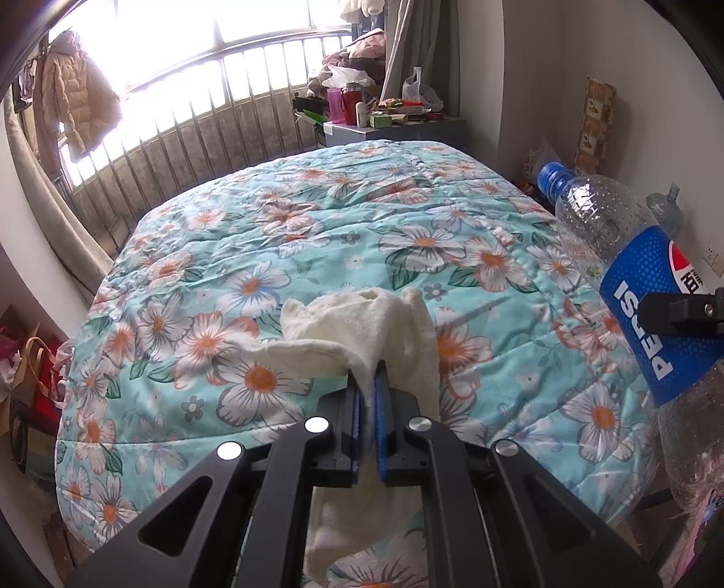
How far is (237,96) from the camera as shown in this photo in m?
1.462

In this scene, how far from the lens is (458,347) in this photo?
0.551 ft

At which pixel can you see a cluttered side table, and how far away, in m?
[394, 120], 0.883 m

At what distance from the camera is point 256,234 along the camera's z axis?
0.276m

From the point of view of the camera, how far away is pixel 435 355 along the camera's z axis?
0.133 m

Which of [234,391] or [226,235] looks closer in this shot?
[234,391]

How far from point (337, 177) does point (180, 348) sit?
0.933ft

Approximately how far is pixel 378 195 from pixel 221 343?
0.770 feet

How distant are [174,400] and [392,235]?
221 mm

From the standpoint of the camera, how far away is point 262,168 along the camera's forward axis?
16.65 inches

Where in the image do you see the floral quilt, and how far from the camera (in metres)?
(226,281), 0.226 metres

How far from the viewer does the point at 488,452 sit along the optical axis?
0.218 ft

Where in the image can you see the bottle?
[643, 290]

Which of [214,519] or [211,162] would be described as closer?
[214,519]

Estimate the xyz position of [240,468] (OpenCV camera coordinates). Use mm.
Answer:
(-33, 44, 60)

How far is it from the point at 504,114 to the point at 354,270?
49.80 inches

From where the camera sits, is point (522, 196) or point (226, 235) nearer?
point (226, 235)

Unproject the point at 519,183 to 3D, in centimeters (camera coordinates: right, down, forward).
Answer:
(78.7, -60.2, 113.4)

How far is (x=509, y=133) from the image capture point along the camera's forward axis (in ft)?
3.283

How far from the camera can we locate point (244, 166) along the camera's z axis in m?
1.859

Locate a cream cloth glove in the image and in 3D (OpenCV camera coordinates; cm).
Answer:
(358,333), at (-0.1, 1.2, 11.3)
